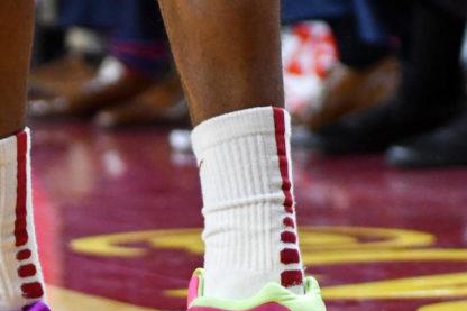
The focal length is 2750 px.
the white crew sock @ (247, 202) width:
0.07 metres
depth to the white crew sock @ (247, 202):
2.29 metres
